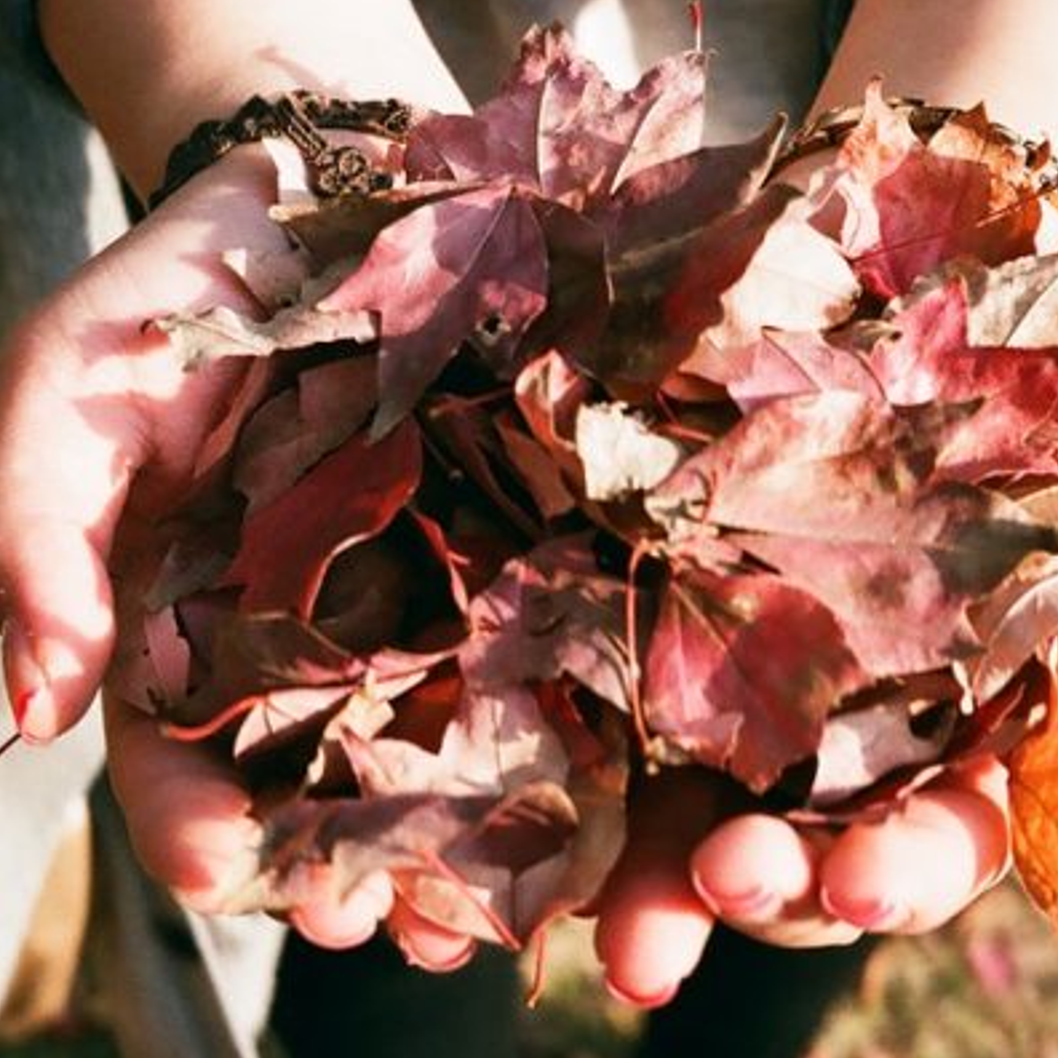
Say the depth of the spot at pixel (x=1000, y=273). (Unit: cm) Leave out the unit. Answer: 54.5
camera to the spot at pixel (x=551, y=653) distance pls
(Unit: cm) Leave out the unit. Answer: 52.5
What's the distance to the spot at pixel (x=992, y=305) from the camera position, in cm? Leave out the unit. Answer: 54.4
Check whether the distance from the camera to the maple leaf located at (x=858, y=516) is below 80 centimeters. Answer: Yes
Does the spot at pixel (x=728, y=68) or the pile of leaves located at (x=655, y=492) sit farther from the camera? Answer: spot at pixel (x=728, y=68)
